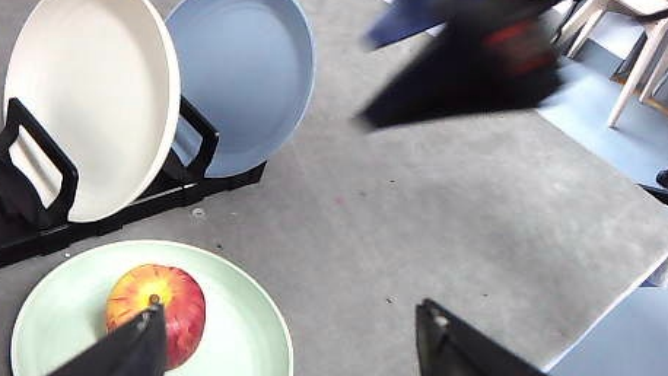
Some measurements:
To center on the apple, the arm must translate left.
The estimated depth of the apple from the camera is 46.7cm.
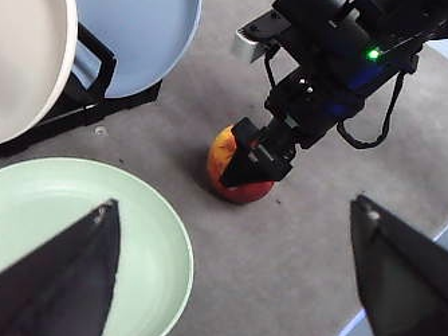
To center on the green plate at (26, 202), the arm must translate left.
The estimated depth of the apple from the camera is 57.9cm.
